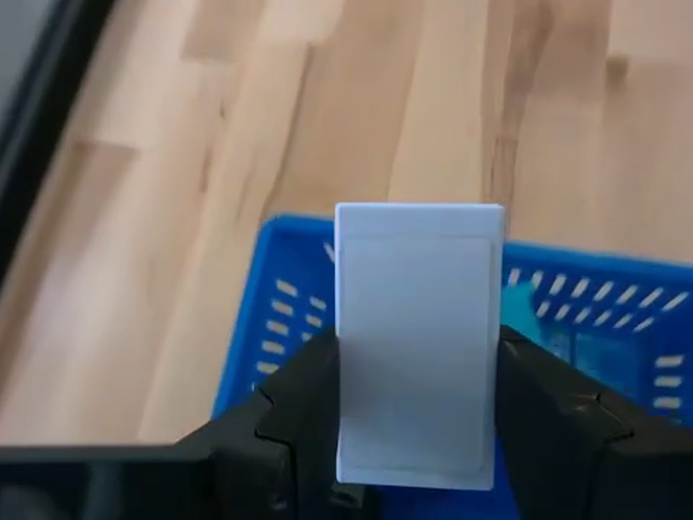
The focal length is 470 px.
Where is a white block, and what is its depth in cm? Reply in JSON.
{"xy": [416, 250], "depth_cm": 9.8}
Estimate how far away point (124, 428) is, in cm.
20.6
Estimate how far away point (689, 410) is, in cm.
14.7
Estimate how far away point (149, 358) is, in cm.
21.2
